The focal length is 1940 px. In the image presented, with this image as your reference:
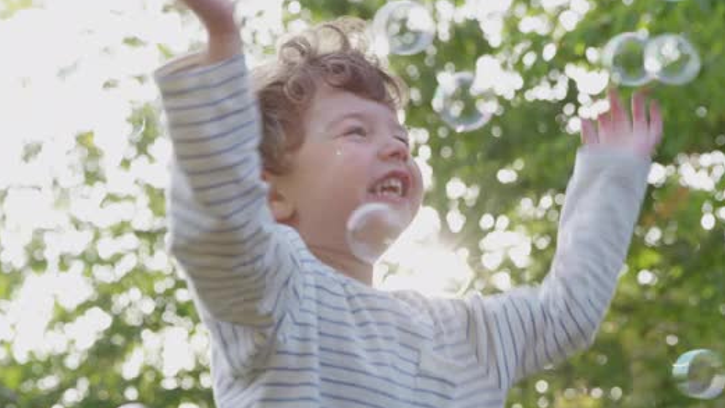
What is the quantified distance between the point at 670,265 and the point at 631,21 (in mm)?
2841

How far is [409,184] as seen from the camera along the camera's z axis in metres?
2.92

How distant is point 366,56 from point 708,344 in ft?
20.9

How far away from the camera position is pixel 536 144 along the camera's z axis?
33.6ft

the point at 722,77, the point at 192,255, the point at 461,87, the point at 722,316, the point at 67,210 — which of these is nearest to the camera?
the point at 192,255

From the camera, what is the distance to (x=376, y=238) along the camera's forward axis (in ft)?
9.22

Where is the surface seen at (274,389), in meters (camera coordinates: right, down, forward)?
(-0.12, 0.25, 2.65)

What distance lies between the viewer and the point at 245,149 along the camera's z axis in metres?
2.53

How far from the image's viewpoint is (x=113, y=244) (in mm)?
11632

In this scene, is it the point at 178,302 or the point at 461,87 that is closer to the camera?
the point at 461,87

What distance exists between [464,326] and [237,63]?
0.68 metres

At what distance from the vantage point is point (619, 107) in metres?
3.24

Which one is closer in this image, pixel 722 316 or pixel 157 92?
pixel 157 92

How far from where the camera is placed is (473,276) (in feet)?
32.6

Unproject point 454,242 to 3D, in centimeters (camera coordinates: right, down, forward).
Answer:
(49, 21, 1033)

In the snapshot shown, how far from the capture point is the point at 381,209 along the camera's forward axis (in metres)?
2.84

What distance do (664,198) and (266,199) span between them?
7299 mm

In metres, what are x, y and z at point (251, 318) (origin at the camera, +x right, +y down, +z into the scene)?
(-0.15, 0.15, 2.60)

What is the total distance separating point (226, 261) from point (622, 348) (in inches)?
285

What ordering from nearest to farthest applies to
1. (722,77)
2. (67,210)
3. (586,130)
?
(586,130), (722,77), (67,210)

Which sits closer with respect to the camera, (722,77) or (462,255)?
(722,77)

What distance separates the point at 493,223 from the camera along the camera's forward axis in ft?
35.0

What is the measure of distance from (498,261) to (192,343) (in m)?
1.98
